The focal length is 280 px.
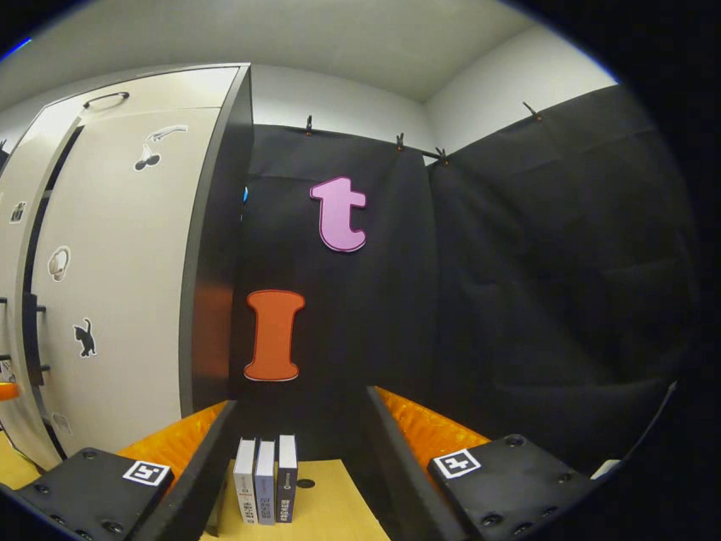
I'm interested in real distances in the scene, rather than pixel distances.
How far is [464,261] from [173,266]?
880 millimetres

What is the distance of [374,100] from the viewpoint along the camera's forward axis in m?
1.772

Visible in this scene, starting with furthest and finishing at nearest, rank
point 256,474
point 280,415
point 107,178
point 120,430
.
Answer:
point 280,415 > point 256,474 > point 107,178 > point 120,430

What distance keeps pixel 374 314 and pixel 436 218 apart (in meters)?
0.506

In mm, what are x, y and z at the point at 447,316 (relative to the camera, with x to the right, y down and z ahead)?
(315, 177, 920)

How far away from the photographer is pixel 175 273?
10.43 inches

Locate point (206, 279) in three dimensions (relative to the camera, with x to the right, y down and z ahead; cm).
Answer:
(-21.0, 1.2, 32.9)

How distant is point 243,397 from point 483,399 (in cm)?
75.5

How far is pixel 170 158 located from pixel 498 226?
916 millimetres

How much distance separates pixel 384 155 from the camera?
1057 mm

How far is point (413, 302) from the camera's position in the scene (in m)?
0.914

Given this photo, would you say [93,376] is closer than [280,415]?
Yes

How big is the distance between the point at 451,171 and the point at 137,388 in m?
1.231

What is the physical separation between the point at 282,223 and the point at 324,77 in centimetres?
184.7

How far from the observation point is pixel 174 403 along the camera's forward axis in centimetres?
23.6

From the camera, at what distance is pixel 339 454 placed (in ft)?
2.408

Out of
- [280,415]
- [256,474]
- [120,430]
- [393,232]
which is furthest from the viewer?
[393,232]

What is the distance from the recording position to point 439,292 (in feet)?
3.186

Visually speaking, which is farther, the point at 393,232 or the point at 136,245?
the point at 393,232

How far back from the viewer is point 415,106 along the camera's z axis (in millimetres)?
1927

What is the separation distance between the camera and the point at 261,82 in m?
1.487

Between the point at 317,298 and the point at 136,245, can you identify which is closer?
the point at 136,245

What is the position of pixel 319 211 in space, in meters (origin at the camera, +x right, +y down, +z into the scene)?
(-0.129, -0.221, 0.871)
